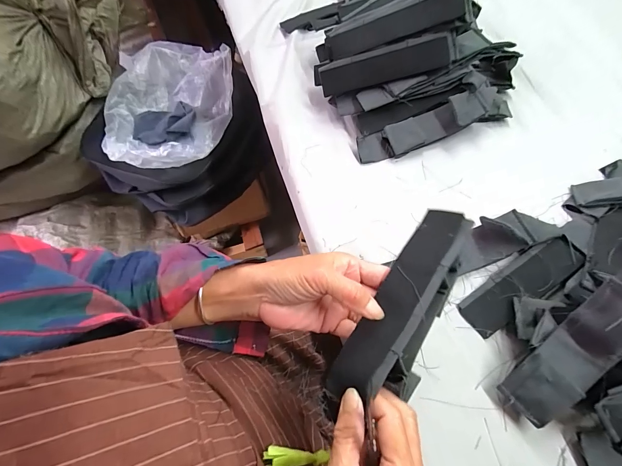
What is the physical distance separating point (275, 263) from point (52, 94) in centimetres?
100.9

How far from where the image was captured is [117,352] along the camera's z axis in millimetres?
174

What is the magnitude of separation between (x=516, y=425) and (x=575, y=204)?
0.939 ft

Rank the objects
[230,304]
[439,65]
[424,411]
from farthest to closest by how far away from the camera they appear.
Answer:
1. [439,65]
2. [424,411]
3. [230,304]

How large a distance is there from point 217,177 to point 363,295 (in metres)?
0.718

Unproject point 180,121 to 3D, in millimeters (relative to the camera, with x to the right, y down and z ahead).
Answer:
(-359, -310, 878)

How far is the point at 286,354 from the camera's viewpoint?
392 mm

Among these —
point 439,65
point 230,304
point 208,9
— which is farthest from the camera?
point 208,9

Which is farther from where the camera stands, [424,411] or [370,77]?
[370,77]

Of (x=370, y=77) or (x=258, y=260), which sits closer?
(x=258, y=260)

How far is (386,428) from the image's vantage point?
0.695 ft

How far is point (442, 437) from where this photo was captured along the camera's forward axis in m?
0.296

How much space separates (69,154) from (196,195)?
1.633ft

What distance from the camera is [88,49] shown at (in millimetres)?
938

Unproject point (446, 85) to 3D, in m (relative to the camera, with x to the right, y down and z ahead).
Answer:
(0.203, -0.221, 0.460)

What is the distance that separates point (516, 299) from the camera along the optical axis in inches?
13.20

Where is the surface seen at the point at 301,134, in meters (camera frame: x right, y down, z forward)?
(-0.015, -0.157, 0.499)

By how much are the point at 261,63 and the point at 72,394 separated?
604mm

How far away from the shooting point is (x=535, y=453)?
283mm

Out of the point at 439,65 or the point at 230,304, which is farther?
the point at 439,65

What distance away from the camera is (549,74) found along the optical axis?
0.539 meters

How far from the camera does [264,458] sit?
0.875 feet

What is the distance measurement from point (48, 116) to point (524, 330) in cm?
117.0
